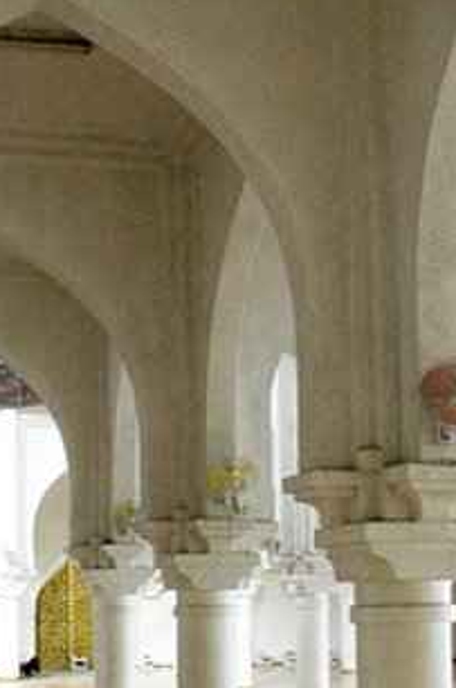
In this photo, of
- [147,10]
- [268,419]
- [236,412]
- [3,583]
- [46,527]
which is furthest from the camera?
[46,527]

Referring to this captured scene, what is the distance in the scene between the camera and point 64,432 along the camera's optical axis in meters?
14.8

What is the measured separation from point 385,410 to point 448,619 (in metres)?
1.12

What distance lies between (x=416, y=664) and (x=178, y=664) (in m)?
4.20

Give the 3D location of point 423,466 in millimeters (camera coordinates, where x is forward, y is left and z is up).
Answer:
(6650, -958, -602)

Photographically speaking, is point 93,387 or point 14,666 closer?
point 93,387

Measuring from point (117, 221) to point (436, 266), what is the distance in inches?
191

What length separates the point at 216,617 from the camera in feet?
34.2

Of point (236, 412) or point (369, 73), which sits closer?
point (369, 73)

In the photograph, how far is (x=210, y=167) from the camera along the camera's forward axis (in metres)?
10.8

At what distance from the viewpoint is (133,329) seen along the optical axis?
36.5 feet

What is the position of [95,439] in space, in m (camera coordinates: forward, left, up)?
(14.89, 1.47, -1.06)

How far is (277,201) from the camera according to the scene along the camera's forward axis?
739 centimetres

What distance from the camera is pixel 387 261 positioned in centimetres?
719

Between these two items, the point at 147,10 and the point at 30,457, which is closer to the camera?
the point at 147,10

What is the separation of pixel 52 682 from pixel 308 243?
19.1 m

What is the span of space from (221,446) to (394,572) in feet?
12.9

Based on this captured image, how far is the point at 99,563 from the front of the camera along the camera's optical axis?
1453 cm

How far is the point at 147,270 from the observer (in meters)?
11.3

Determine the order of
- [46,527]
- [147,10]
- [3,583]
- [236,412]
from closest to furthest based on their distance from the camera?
[147,10] → [236,412] → [3,583] → [46,527]

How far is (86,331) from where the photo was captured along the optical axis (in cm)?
1491

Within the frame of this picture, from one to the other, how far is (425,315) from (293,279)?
86 cm

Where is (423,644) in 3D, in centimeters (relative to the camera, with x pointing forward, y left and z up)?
(678, -99, -152)
